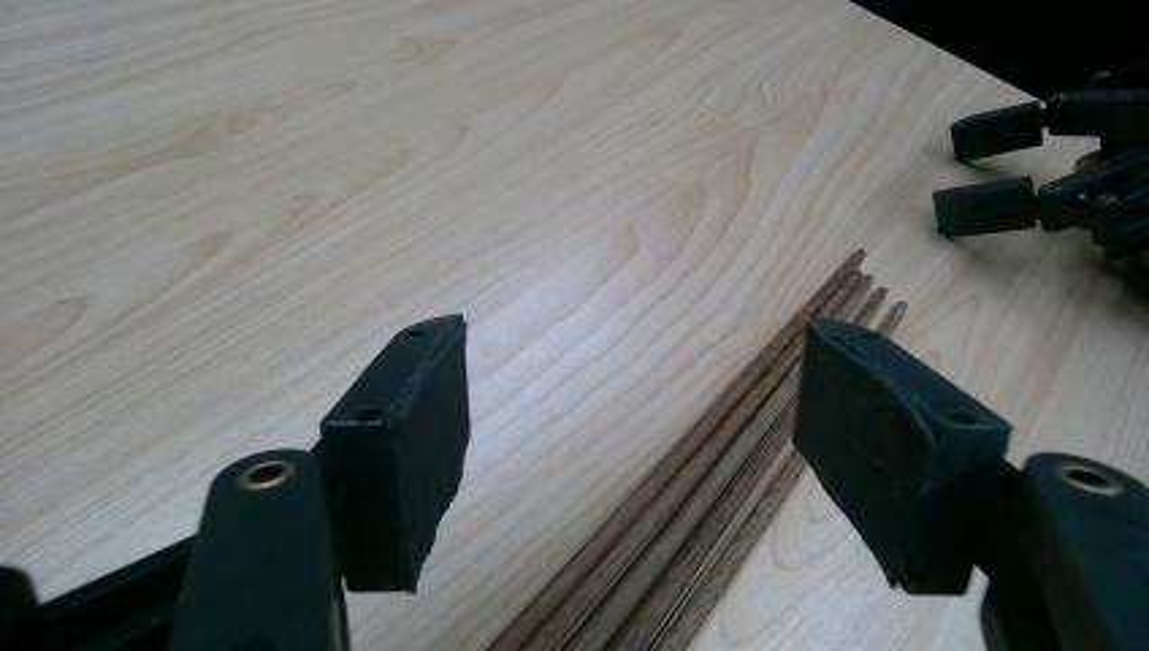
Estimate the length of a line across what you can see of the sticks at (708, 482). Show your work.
Actual size ~ 3.8 cm
Edges: (672, 449), (764, 534)
Size in the image = sqrt((764 - 672)**2 + (534 - 449)**2) = 125 px
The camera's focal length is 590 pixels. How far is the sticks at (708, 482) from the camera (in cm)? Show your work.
Depth = focal length * actual size / size in the image = 590 * 3.8 / 125 = 17.9 cm
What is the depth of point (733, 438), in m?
0.202
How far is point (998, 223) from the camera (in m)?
0.269
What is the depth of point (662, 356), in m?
0.221
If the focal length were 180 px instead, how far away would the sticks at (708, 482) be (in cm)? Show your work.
Depth = focal length * actual size / size in the image = 180 * 3.8 / 125 = 5.5 cm
